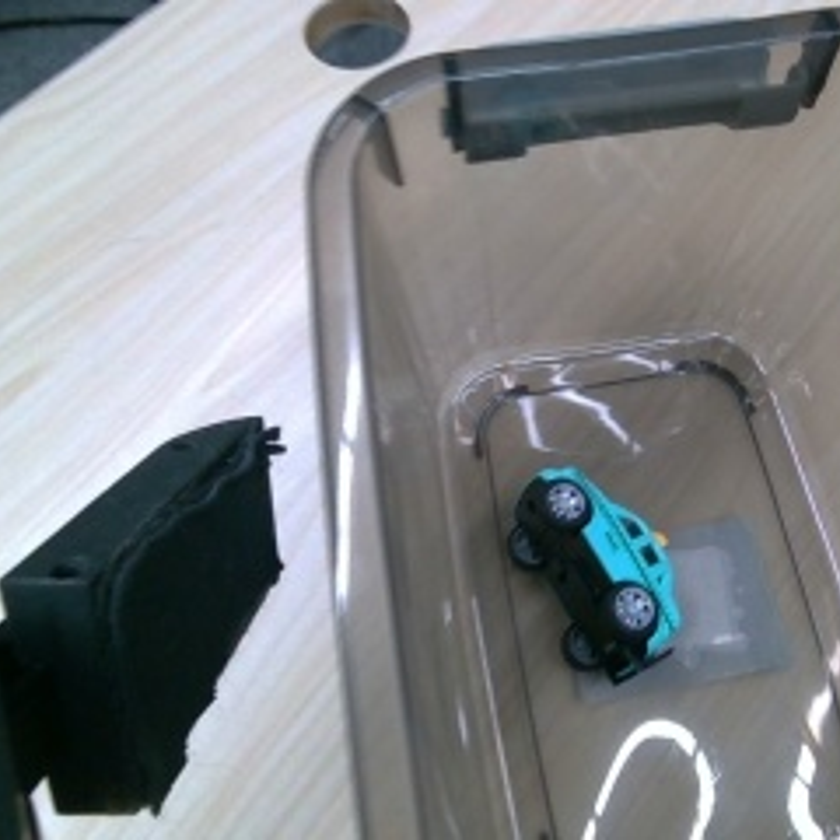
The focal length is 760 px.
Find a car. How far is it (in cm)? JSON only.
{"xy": [607, 568], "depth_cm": 22.2}
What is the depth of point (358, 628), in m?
0.13
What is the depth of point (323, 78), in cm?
34.7
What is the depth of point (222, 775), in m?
0.24
